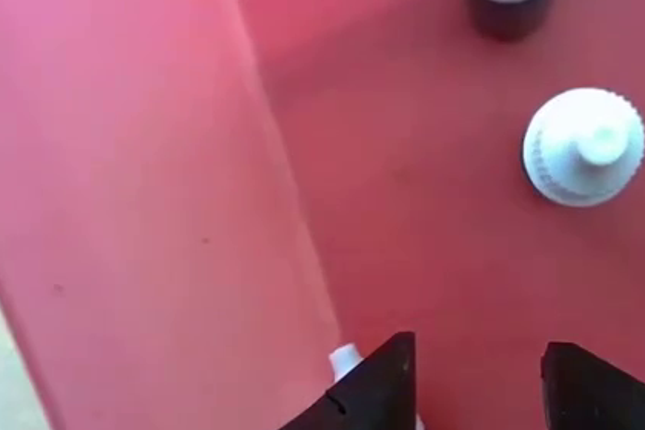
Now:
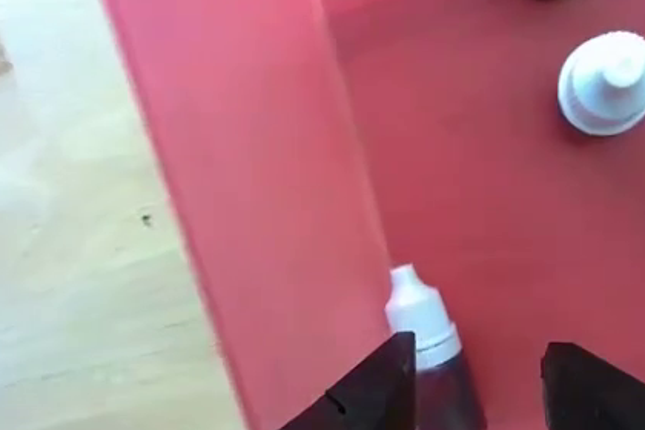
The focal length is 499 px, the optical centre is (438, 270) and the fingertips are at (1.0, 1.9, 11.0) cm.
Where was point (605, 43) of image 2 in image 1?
[579, 106]
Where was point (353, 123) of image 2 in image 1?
[292, 182]
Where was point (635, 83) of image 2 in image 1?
[616, 160]
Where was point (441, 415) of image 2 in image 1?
out of view
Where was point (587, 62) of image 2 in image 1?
[557, 129]
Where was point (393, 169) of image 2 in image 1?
[341, 236]
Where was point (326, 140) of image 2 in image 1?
[260, 202]
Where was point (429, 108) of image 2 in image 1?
[378, 165]
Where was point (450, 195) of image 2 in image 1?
[408, 264]
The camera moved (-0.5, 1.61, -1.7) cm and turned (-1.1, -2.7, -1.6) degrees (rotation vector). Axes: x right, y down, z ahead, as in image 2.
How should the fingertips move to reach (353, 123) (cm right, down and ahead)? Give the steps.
Match in image 1: (292, 182)
Lens distortion: small
Without the rotation = (292, 182) rotated by (1.1, 2.7, 1.6) degrees = (319, 170)
Parallax in y = 170 - 123 = 47 px
Pixels from centre = 170 - 270 = -100 px
Depth = (focal length * move down - pixels from centre * move ahead) / parallax = (499 * 1.61 - (-100) * (-1.7)) / 47 = (803.39 - 170) / 47 = 633.39 / 47 = 13.5 cm
Right of the camera = (x - centre x) * depth / focal length = (353 - 438) * 13.5 / 499 = -2.3 cm
Down from the camera = (y - centre y) * depth / focal length = (123 - 270) * 13.5 / 499 = -4.0 cm
From the fingertips = (right, down, depth) - fingertips = (-2.3, -4.0, 13.5) - (1.0, 1.9, 11.0) = (-3.3, -5.9, 2.5) cm
Between the fingers? no
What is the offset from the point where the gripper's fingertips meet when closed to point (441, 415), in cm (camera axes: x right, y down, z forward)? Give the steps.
Match in image 1: out of view, so can't triangulate
Estimated depth ≈ 13.2 cm
Right of the camera = (x - centre x) * depth / focal length = (441 - 438) * 13.2 / 499 = 0.1 cm
Down from the camera = (y - centre y) * depth / focal length = (415 - 270) * 13.2 / 499 = 3.8 cm
From the fingertips = (right, down, depth) - fingertips = (0.1, 3.8, 13.2) - (1.0, 1.9, 11.0) = (-0.9, 1.9, 2.2) cm
Between the fingers? no
